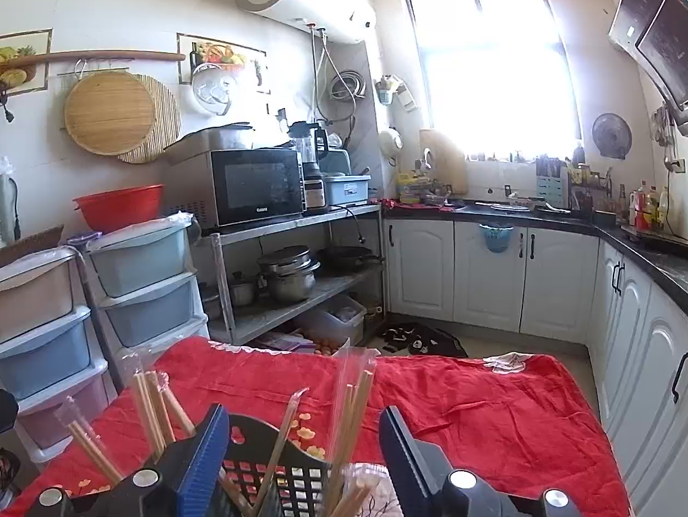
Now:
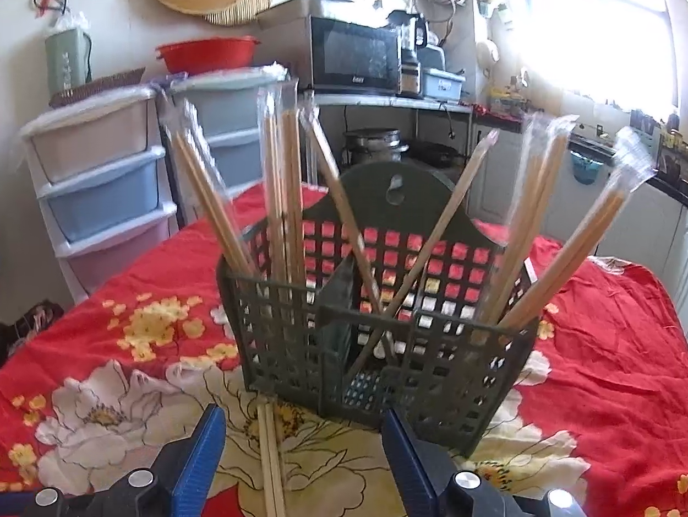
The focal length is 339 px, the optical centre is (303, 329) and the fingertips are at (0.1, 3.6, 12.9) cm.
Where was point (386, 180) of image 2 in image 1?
[228, 428]
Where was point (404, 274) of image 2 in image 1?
[258, 490]
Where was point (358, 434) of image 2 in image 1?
out of view
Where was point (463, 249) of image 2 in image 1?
[299, 471]
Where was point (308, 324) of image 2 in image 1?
out of view
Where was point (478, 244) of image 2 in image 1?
[309, 466]
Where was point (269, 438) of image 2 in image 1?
out of view
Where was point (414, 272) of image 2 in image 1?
[262, 492]
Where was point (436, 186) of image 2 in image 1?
[266, 428]
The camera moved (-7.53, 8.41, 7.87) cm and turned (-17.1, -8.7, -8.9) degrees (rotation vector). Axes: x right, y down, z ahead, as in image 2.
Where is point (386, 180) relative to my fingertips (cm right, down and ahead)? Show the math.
Same point in image 1: (228, 428)
Lens distortion: too large to triangulate
Depth by eye ≈ 19.0 cm
Right of the camera ≈ 5.1 cm
Down from the camera ≈ -9.2 cm
Offset = (right, down, depth) − fingertips = (5.1, -9.2, 19.0) − (0.1, 3.6, 12.9) = (5.0, -12.8, 6.1) cm
Between the fingers? no
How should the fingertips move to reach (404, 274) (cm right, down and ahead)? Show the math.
Same point in image 1: (258, 490)
Lens distortion: too large to triangulate
Depth by eye ≈ 21.9 cm
Right of the camera ≈ 6.8 cm
Down from the camera ≈ -3.7 cm
Offset = (right, down, depth) − fingertips = (6.8, -3.7, 21.9) − (0.1, 3.6, 12.9) = (6.7, -7.3, 9.0) cm
Between the fingers? no
